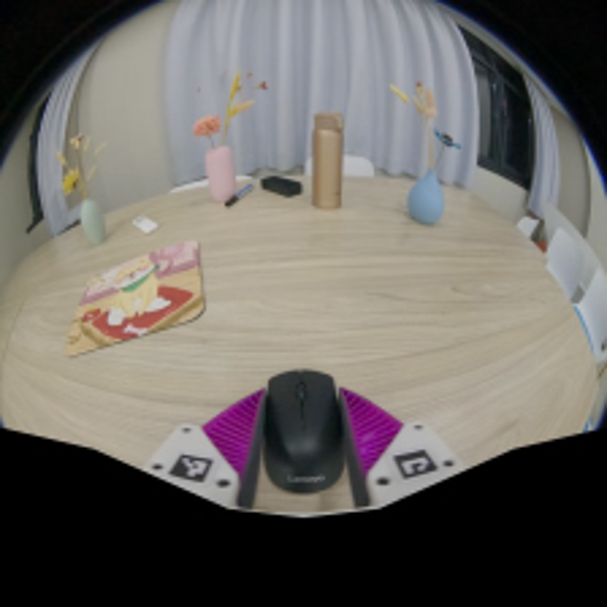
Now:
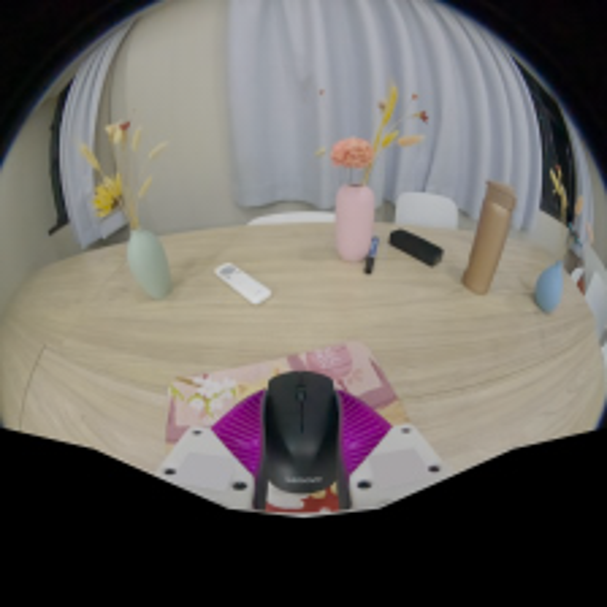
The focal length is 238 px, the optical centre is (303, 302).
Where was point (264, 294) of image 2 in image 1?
[153, 227]
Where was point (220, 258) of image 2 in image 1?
[140, 214]
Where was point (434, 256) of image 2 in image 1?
[293, 189]
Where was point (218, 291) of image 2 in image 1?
[130, 232]
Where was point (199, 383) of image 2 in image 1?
[103, 275]
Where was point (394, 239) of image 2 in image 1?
[266, 184]
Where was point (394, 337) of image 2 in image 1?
[220, 236]
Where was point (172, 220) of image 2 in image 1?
[123, 203]
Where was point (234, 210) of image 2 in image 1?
[171, 188]
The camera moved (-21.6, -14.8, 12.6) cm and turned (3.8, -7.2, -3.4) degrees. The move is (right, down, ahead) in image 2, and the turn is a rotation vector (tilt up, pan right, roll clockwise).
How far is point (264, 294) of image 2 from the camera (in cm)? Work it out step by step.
Same point in image 1: (153, 227)
Lens distortion: too large to triangulate
Depth ≈ 37.1 cm
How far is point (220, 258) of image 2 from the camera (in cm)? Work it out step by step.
Same point in image 1: (140, 214)
Lens distortion: too large to triangulate
Depth ≈ 48.3 cm
